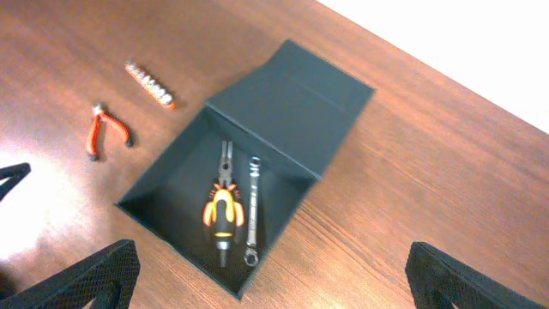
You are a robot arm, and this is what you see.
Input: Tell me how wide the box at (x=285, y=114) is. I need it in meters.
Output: The width across the box at (x=285, y=114) works out to 0.208 metres.
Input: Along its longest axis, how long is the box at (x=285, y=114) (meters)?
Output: The overall length of the box at (x=285, y=114) works out to 0.429 metres.
